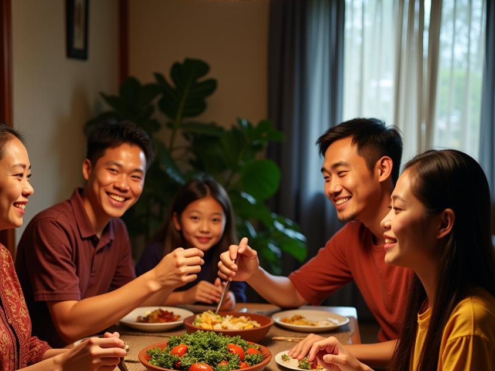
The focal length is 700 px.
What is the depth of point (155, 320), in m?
2.527
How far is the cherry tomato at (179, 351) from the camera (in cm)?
185.8
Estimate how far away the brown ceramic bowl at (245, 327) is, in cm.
222.9
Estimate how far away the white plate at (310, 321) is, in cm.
261.3
